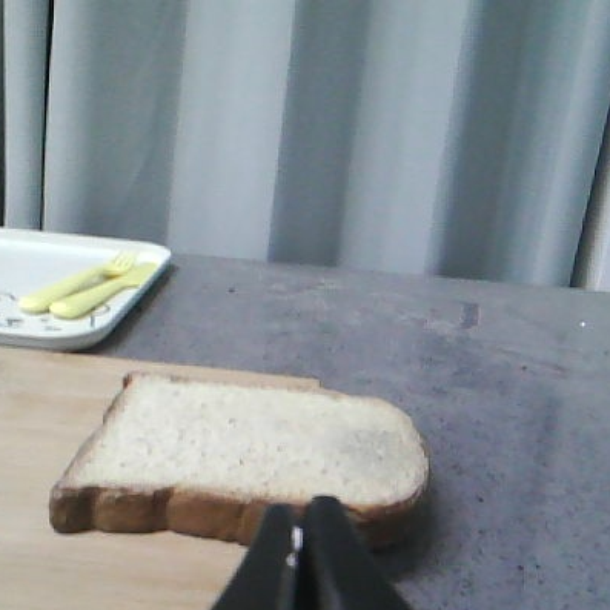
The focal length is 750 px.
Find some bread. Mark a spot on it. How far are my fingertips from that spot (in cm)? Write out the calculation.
Where the fingertips would meet: pixel (314, 558), depth ≈ 11.7 cm
Bread: pixel (188, 457), depth ≈ 29.8 cm
Forward = object depth - fingertip depth = 29.8 - 11.7 = 18.1 cm
Right of the fingertips ≈ -4.5 cm
Down from the fingertips ≈ 1.0 cm
Distance = sqrt(forward^2 + right^2 + down^2) = sqrt(18.1^2 + (-4.5)^2 + 1.0^2) = 18.7 cm
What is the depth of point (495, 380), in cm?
49.6
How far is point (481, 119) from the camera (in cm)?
72.9
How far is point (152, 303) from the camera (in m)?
0.592
